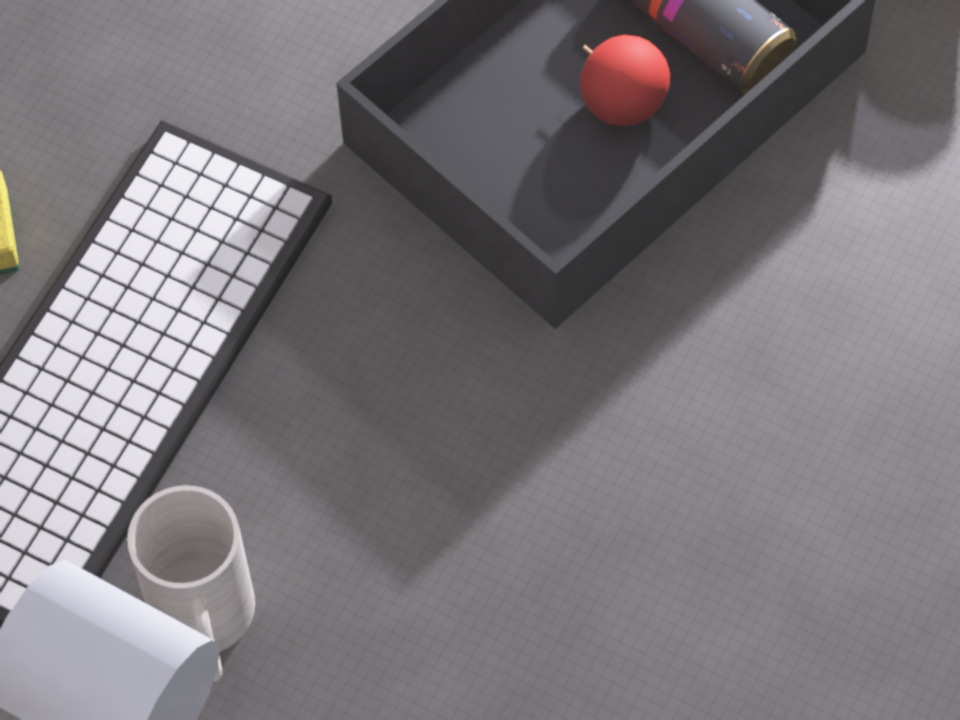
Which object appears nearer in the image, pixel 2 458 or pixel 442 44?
pixel 2 458

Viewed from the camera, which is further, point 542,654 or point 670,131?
point 670,131

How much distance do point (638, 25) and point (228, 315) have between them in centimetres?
35.4

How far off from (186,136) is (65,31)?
0.426 feet

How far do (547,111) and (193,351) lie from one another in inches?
11.62

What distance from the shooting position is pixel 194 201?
1907mm

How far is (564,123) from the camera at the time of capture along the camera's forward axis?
194.2cm

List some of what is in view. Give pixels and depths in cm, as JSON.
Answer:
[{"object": "keyboard", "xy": [137, 345], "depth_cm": 185.6}]

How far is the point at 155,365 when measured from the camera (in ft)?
6.066

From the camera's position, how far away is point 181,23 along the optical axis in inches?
78.25

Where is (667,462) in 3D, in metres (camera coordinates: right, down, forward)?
(0.118, 0.065, 1.831)

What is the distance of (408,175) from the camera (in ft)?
6.197

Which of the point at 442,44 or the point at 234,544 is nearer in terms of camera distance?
the point at 234,544

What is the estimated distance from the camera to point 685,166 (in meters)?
1.853

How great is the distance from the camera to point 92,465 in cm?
181.8

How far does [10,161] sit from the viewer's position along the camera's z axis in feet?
6.364

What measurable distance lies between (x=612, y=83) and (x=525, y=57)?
3.75 inches

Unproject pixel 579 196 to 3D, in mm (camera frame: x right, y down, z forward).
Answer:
(66, -108, 1916)
